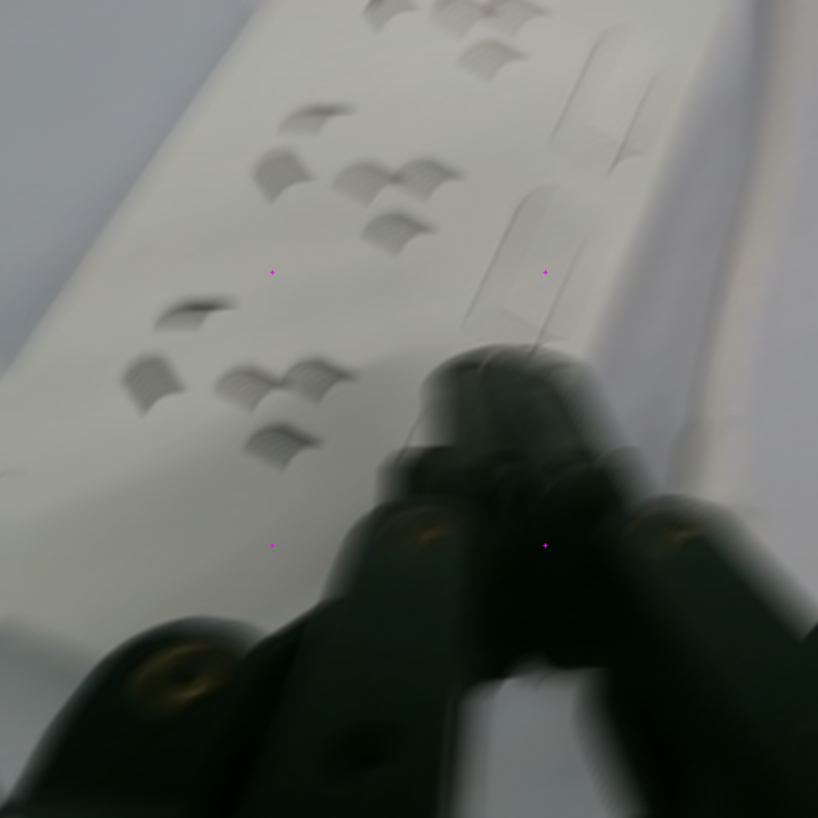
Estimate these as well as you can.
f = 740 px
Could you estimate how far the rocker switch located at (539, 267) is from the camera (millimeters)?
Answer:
about 138 millimetres
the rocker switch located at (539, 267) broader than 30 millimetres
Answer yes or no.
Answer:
no
